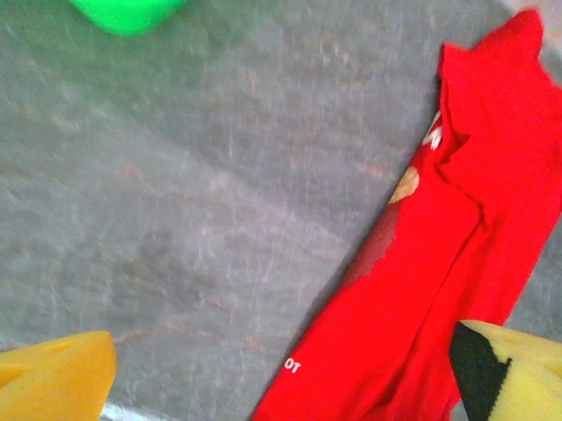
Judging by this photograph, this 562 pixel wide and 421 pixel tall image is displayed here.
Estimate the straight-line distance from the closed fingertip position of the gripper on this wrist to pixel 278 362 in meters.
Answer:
0.240

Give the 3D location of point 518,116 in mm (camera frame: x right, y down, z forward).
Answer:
(292, -115, 413)

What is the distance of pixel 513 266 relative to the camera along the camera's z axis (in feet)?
1.273

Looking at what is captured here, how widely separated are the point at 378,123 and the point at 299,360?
0.829 feet

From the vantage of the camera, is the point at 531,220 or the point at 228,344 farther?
the point at 531,220

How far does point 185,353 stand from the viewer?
28.5 centimetres

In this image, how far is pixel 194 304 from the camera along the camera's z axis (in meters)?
0.291

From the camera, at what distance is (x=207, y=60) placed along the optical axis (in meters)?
0.313

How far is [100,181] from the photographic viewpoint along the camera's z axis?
0.903 ft

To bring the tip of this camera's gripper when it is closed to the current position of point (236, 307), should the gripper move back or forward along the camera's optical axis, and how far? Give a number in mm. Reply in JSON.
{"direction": "forward", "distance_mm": 209}

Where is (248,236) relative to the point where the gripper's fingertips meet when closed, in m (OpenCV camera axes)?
(-0.026, -0.012, 0.218)

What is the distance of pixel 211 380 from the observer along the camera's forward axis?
29.0 centimetres

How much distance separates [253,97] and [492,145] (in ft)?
0.922

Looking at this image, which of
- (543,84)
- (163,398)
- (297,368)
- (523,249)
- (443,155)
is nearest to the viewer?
(163,398)

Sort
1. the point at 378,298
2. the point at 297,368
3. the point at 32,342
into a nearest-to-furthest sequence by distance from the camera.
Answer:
the point at 32,342 < the point at 297,368 < the point at 378,298

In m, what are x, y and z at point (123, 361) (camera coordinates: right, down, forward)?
(-0.121, 0.119, 0.270)

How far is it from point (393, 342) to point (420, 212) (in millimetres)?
132

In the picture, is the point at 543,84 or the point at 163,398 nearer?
the point at 163,398

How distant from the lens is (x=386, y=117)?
374 millimetres

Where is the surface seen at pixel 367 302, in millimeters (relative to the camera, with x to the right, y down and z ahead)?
(85, 85, 322)

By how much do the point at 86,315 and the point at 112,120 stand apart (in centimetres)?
15.6

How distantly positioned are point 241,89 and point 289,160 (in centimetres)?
8.1

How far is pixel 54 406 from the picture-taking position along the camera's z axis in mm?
71

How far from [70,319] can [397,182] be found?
32.7cm

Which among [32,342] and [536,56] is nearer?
[32,342]

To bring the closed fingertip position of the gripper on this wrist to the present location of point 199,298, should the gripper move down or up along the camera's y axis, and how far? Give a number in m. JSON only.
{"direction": "down", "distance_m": 0.039}

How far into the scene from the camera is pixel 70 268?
26.3 centimetres
